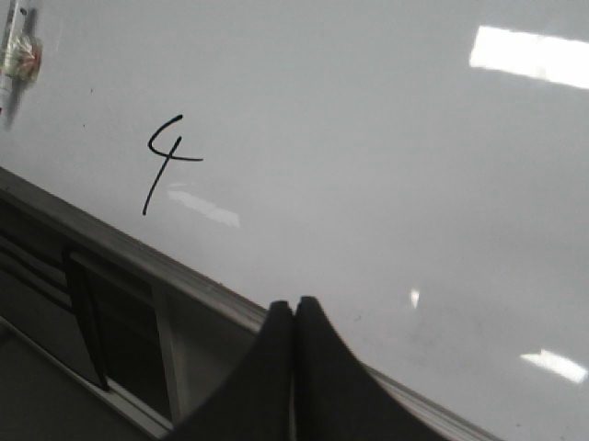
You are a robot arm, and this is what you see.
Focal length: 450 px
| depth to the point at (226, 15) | 0.371m |
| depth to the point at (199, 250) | 0.347m |
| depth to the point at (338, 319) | 0.300m |
